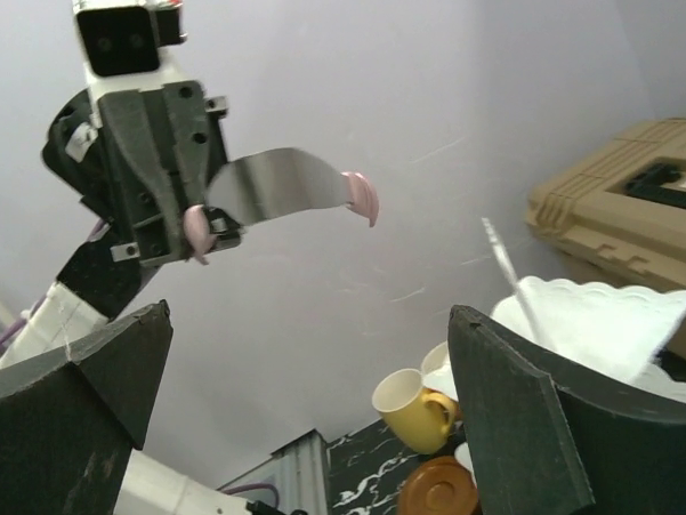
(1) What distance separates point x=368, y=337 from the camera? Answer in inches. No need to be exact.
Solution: roughly 33 inches
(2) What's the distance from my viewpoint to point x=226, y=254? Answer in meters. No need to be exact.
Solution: roughly 0.76 meters
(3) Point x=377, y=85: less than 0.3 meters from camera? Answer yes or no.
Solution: no
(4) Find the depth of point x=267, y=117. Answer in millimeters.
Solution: roughly 704 millimeters
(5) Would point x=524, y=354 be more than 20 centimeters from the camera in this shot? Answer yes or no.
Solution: no
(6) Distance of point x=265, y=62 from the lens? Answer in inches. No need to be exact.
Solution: roughly 27 inches
